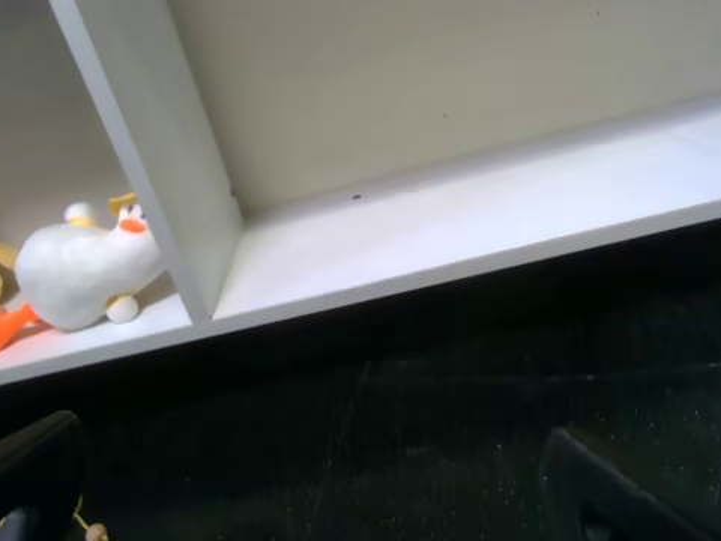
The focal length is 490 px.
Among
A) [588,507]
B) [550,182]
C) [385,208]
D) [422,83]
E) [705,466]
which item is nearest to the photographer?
[588,507]

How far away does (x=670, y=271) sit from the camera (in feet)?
1.33

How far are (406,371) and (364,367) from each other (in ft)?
0.11

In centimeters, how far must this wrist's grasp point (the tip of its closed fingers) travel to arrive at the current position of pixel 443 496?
20.3

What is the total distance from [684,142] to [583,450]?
401 mm

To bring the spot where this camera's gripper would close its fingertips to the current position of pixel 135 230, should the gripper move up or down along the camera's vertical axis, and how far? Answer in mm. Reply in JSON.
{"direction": "up", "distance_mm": 59}

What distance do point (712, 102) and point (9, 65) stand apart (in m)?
0.61

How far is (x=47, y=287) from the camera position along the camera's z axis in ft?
1.04

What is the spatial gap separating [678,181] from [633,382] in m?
0.14

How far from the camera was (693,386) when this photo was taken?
30.3 centimetres

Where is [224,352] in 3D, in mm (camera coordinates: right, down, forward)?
(-124, 74, 438)

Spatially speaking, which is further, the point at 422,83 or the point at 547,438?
the point at 422,83

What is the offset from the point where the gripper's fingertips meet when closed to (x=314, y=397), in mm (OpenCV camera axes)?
(-27, 62, 263)

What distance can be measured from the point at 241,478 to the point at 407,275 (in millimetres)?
169

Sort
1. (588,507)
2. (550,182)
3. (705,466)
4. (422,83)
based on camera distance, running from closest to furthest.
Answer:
(588,507), (705,466), (550,182), (422,83)

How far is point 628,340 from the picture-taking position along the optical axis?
1.144 ft

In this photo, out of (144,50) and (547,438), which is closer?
(547,438)

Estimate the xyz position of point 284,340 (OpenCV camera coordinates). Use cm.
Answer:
(-6.8, 6.2, 43.4)

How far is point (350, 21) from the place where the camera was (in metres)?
0.43

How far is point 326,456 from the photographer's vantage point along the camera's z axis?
312 millimetres

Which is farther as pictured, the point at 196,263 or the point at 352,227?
the point at 352,227

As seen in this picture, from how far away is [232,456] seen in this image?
1.078 ft

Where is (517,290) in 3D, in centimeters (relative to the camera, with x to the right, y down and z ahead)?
(13.1, 1.7, 42.6)

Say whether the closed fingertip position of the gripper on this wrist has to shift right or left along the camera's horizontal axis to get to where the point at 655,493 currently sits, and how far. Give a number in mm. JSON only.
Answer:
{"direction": "right", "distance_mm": 51}

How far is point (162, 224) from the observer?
0.29 meters

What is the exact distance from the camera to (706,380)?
306 millimetres

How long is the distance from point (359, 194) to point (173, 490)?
0.954ft
